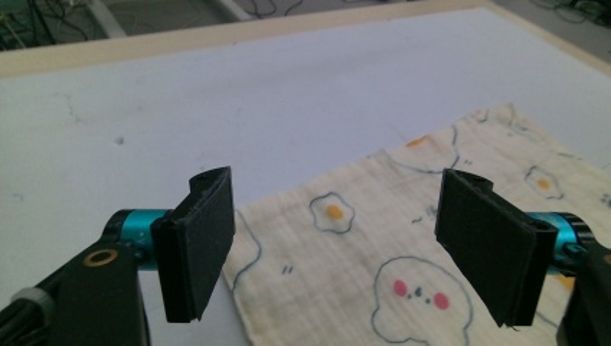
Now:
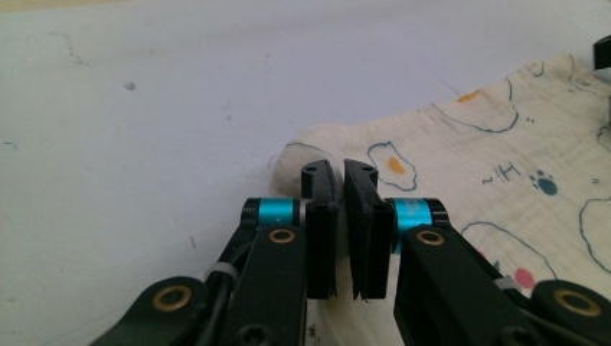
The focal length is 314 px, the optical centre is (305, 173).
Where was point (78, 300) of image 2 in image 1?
hidden
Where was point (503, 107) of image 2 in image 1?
[446, 150]
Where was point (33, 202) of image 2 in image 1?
[35, 245]
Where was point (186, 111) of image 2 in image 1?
[166, 162]
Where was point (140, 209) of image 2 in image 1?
hidden
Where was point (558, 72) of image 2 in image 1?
[500, 118]
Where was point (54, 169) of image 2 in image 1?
[52, 216]
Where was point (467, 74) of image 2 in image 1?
[416, 120]
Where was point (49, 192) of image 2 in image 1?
[48, 236]
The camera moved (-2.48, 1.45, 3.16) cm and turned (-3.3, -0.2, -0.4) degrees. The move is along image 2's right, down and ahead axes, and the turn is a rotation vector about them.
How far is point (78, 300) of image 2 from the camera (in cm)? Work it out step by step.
In image 1: hidden, so can't triangulate
Depth by eye ~ 10.8 cm
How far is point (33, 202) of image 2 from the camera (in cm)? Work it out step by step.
In image 1: (35, 245)
Lens distortion: small
Without the rotation = (35, 245) rotated by (3.3, 0.2, 0.4) degrees = (39, 224)
Disparity in y = 224 - 202 = 22 px
Pixels from centre = 224 - 173 = 51 px
Depth = (focal length * move down - pixels from centre * move ahead) / disparity = (314 * 1.45 - 51 * 3.16) / 22 = (455.3 - 161.16) / 22 = 294.14 / 22 = 13.4 cm
